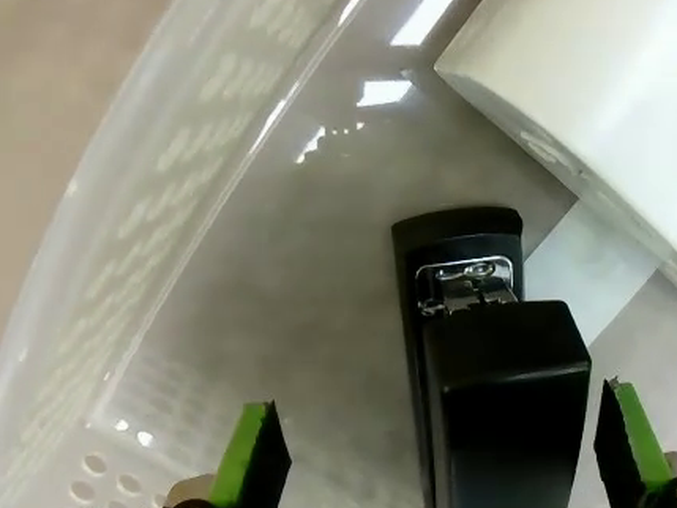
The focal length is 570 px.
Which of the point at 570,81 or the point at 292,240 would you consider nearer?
the point at 570,81

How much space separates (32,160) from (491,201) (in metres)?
0.127

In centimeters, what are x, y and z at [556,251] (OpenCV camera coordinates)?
(6.0, 0.0, 15.1)

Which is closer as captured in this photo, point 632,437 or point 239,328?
point 632,437

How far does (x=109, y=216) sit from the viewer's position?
0.254ft

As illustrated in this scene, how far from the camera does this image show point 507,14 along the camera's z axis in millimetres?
83

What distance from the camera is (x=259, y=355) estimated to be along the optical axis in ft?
0.526

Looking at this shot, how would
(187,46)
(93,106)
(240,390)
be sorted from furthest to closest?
(240,390) → (93,106) → (187,46)

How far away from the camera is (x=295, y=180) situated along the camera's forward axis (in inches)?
5.69

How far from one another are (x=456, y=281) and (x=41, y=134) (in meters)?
0.117

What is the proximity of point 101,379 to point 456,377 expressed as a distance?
0.112 metres

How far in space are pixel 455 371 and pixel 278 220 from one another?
6.8 centimetres

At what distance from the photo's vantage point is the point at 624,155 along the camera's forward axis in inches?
2.85

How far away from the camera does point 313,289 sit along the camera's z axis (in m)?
0.154

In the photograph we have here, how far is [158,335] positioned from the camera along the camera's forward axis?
6.23 inches

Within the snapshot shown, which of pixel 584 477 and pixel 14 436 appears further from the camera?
pixel 584 477

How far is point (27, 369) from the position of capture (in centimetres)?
8.3

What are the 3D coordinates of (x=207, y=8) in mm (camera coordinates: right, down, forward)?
(-16, -29, 63)

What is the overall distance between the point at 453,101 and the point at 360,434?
3.99 inches

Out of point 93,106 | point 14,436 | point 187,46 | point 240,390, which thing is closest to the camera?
point 187,46

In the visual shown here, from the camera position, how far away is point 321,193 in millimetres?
146

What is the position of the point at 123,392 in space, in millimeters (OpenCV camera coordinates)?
(-66, 42, 164)

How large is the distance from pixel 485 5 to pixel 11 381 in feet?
0.380
